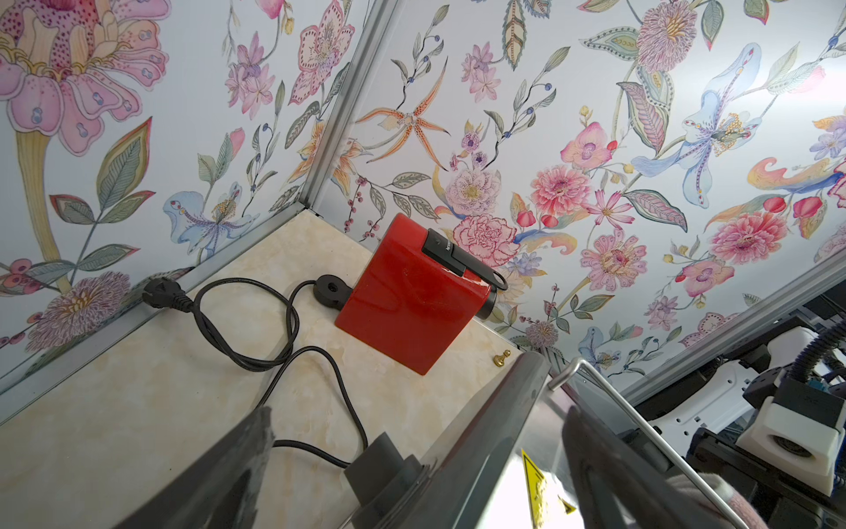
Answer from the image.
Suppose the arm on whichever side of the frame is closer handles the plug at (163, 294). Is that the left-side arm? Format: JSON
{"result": "yes"}
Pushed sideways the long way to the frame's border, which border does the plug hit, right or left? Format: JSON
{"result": "right"}
